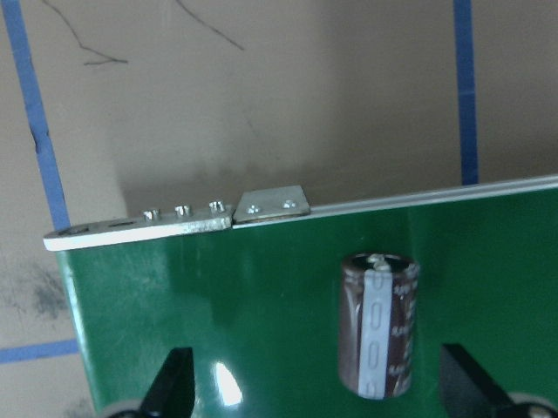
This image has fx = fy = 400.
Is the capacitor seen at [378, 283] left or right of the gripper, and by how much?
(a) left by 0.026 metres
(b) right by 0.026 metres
b
